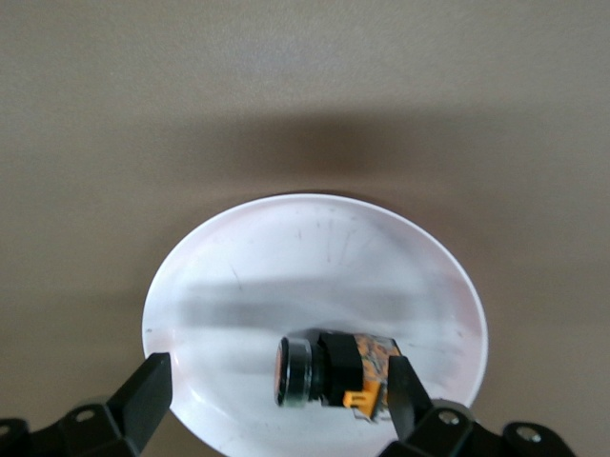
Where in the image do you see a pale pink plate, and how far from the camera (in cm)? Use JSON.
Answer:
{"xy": [315, 257], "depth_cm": 19.7}

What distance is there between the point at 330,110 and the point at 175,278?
11.8cm

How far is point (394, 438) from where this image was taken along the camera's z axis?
22.7cm

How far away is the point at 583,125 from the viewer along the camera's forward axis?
16.9 centimetres

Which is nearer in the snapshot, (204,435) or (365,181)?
(365,181)

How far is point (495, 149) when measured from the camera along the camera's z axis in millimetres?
175

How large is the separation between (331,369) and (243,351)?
0.063 metres

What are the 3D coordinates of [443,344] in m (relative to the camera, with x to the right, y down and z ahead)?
(0.077, 0.064, 0.207)

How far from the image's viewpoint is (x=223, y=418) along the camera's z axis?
23.4 cm

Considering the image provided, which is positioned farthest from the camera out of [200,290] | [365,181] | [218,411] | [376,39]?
[218,411]

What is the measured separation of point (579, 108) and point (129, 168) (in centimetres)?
21.9

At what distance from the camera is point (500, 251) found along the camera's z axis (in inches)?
7.56

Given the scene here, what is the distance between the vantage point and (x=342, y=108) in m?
0.173

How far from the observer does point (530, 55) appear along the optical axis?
0.527 feet

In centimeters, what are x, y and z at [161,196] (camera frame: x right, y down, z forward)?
(-7.7, -1.8, 19.4)

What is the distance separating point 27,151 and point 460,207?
0.226 metres

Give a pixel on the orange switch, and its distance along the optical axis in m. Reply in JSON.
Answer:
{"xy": [334, 371], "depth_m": 0.182}

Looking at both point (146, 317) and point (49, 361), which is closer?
point (146, 317)

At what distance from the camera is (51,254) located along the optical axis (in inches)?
8.31
